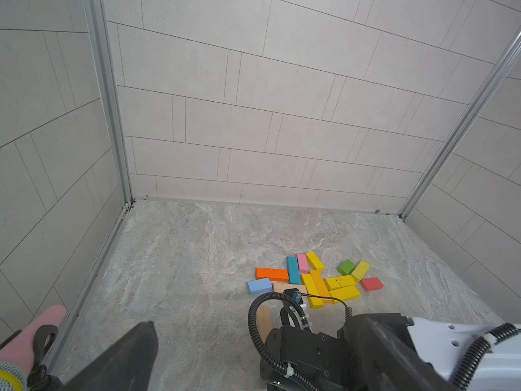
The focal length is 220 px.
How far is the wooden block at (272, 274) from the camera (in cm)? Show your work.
Physical size ~ 8.7 cm
Opposite edges: (256, 273), (288, 276)
Size in the image = sqrt((288 - 256)**2 + (276 - 273)**2) = 32 px
Depth = focal length * physical size / size in the image = 220 * 8.7 / 32 = 59.8 cm
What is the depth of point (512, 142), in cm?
68.7
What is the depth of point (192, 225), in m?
0.667
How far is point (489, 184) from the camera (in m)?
0.735
